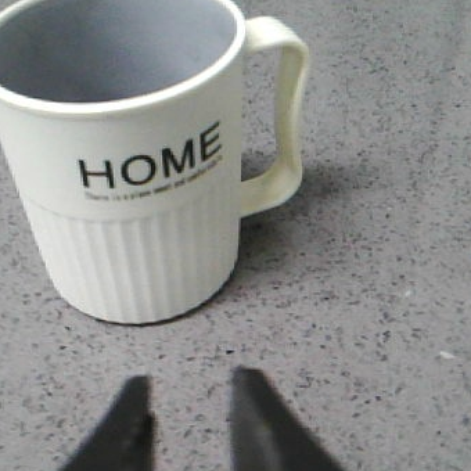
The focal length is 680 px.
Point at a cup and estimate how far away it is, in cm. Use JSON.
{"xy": [108, 78], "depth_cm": 25.3}
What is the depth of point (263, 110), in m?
0.34
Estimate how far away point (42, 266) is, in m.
0.27
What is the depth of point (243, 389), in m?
0.10
